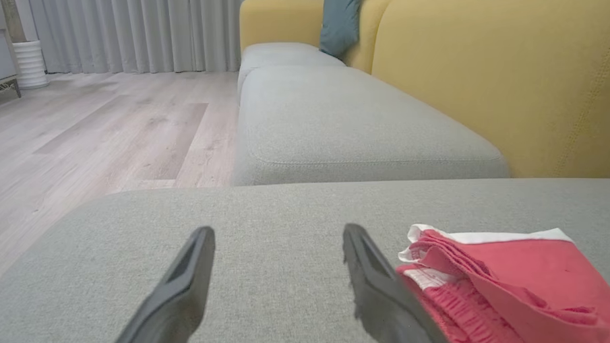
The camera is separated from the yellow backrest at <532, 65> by 28.4 inches.
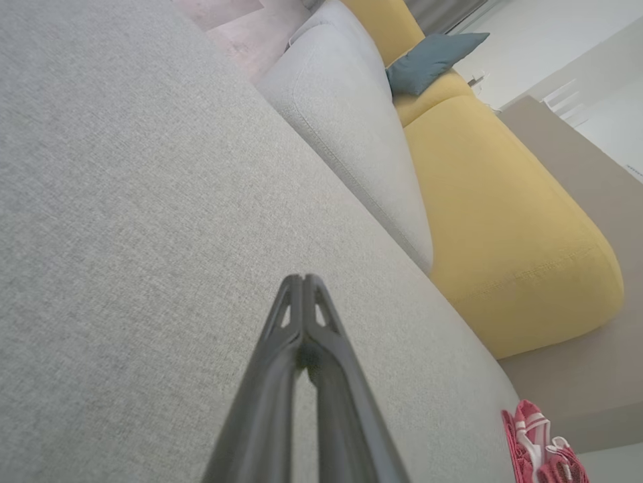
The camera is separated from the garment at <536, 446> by 18.1 inches.
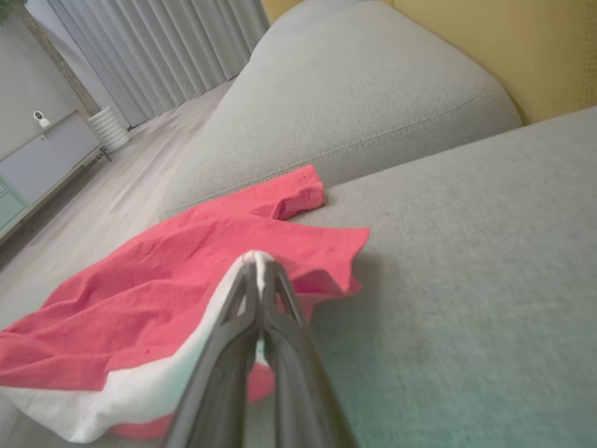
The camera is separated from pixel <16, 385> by 6.8 inches.
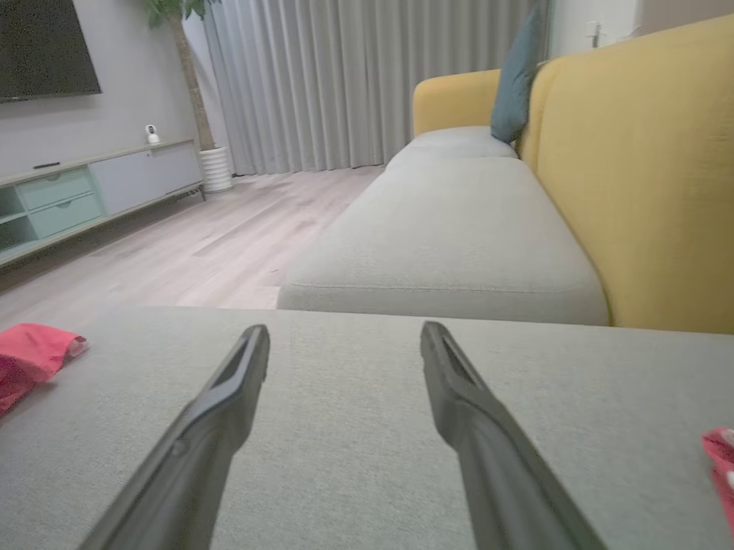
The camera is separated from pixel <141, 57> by 114.6 inches.
